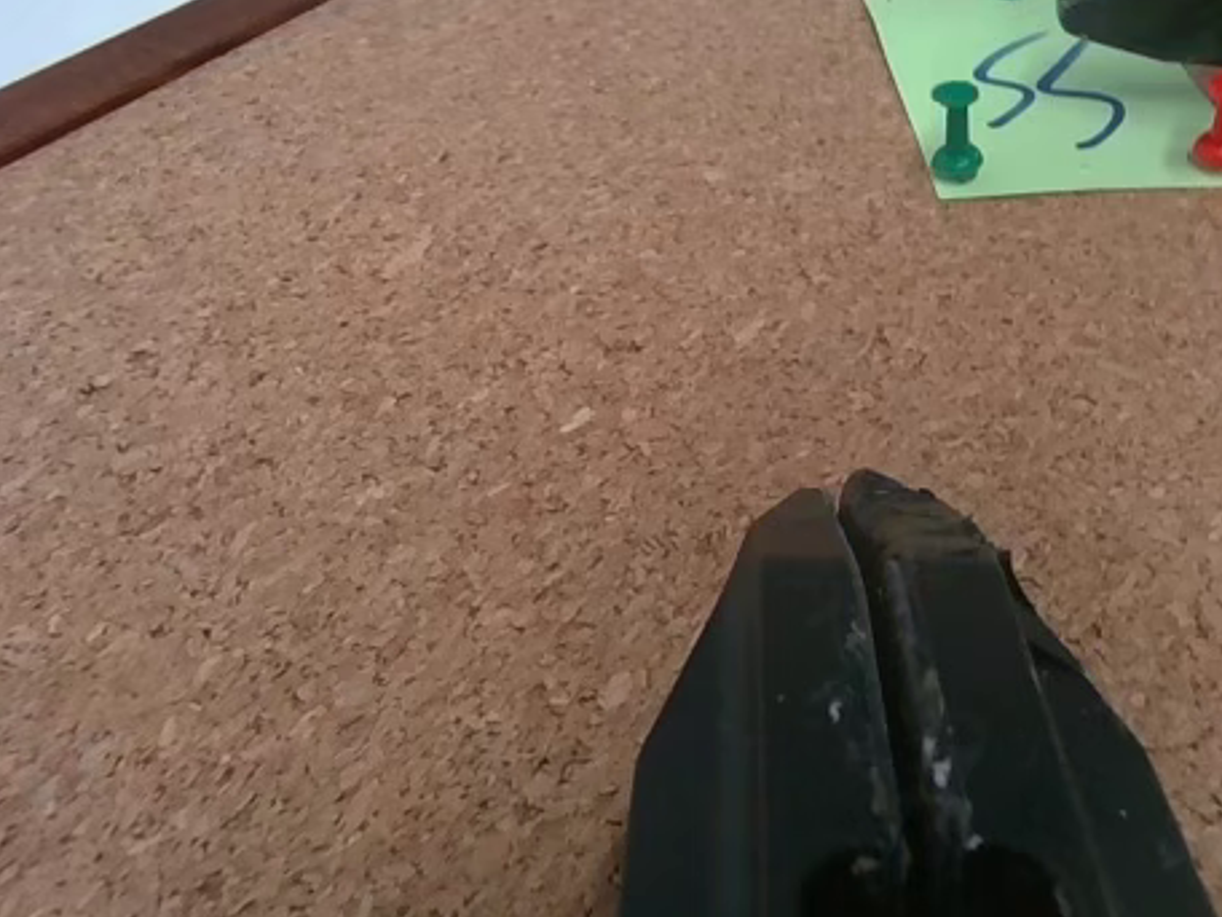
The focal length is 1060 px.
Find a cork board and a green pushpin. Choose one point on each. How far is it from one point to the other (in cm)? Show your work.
Cork board: at (363, 390), depth ~ 12.7 cm
Green pushpin: at (958, 162), depth ~ 15.8 cm
Offset across the image ~ 8.5 cm
Depth offset = 15.8 - 12.7 = 3.1 cm
Distance = sqrt(offset across the image**2 + depth offset**2) = sqrt(8.5**2 + 3.1**2) = 9.0 cm
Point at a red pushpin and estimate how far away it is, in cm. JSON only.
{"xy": [1220, 148], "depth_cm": 16.0}
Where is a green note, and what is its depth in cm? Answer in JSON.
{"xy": [1070, 113], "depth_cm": 17.4}
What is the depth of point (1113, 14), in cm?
16.5
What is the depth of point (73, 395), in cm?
12.5
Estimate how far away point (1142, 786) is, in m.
0.065
